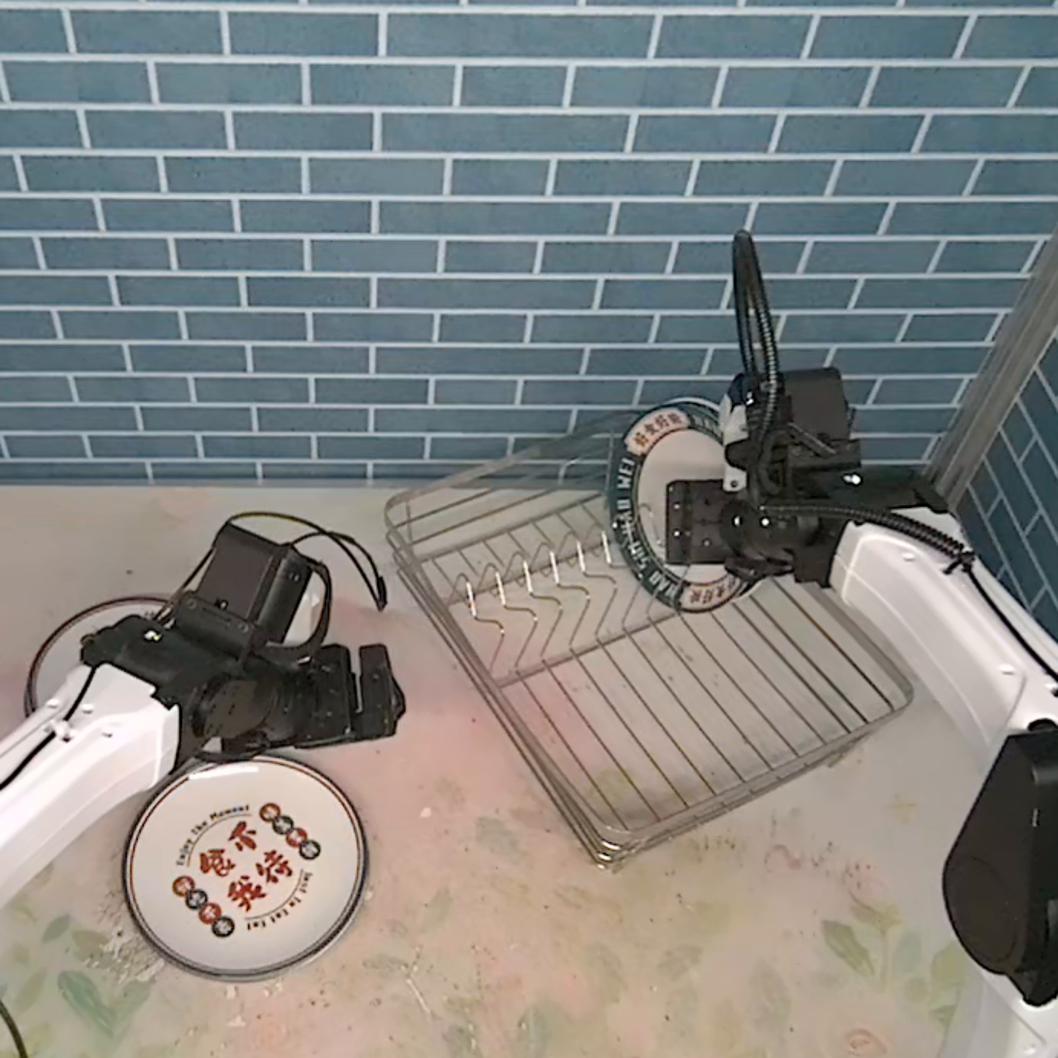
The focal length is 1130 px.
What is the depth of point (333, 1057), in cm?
85.2
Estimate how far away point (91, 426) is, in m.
1.22
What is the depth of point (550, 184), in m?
1.00
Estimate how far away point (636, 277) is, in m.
1.06
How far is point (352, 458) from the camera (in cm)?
125.0
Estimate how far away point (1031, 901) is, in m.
0.52
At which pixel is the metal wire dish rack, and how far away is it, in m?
(640, 711), 1.032 m
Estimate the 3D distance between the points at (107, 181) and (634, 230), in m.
0.47
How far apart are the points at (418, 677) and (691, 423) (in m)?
0.35
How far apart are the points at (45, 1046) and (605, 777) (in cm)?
51.0
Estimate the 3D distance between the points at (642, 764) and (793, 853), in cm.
14.4
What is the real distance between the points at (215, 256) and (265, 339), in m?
0.10
